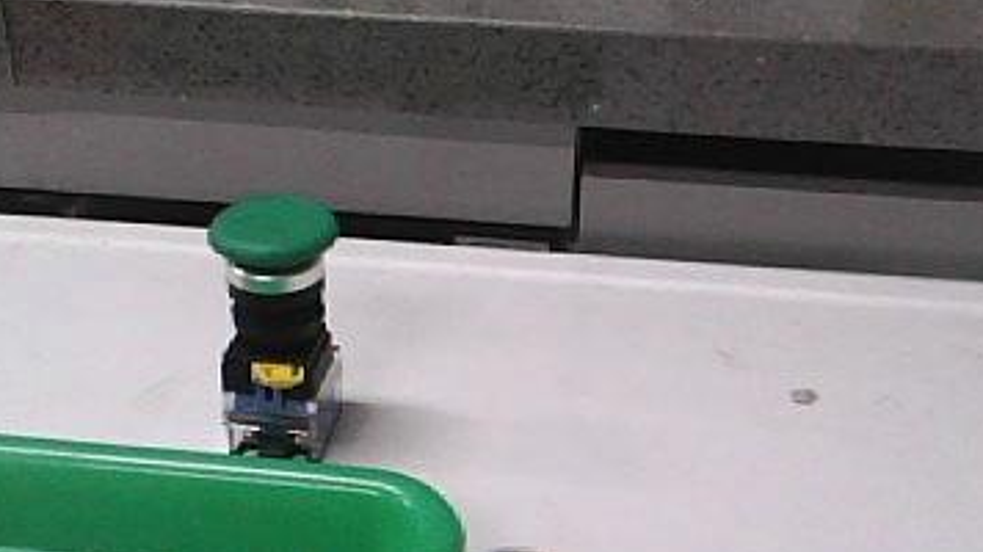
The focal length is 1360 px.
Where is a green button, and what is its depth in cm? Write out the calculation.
Position in the image: (283, 230)
Edges: (210, 240), (334, 227)
Apparent size = sqrt((334 - 210)^2 + (240 - 227)^2) = 125 px
True size: about 3.6 cm
Depth = focal length * true size / apparent size = 1360 * 3.6 / 125 = 39.2 cm
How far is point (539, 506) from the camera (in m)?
0.410
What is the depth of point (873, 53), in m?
0.486
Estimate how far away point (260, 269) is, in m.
0.393
